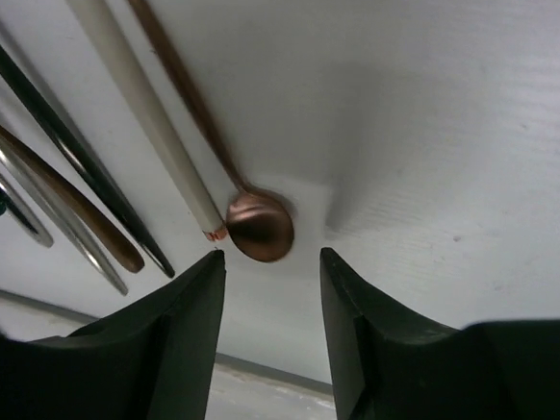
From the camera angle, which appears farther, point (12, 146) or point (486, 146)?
point (12, 146)

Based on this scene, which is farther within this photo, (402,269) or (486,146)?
(402,269)

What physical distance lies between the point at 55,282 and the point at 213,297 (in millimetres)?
212

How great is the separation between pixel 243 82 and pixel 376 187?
0.06 metres

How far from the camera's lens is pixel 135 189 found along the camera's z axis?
16.6 centimetres

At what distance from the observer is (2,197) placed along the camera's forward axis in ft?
0.64

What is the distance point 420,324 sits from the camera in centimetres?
7.4

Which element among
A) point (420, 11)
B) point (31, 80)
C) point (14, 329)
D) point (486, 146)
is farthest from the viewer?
point (14, 329)

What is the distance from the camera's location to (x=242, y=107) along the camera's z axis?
0.393ft

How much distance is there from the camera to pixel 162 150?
0.14 m

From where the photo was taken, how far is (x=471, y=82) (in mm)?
95

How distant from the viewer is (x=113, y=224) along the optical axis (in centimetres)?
17.4

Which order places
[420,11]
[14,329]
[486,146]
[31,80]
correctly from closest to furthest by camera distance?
1. [420,11]
2. [486,146]
3. [31,80]
4. [14,329]

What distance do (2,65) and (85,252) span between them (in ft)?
0.38

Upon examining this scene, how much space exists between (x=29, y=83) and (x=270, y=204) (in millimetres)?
97

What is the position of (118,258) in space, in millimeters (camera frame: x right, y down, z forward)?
(-75, 22, 177)

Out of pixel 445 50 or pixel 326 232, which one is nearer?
pixel 445 50

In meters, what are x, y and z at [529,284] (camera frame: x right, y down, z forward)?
(0.096, 0.029, 0.144)

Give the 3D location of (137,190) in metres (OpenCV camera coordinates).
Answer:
(-0.062, -0.008, 0.166)

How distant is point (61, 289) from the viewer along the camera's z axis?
27.9 cm

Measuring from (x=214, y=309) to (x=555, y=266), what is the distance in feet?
0.39

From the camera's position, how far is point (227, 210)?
0.15m

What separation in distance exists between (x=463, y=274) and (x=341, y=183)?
6.5 cm
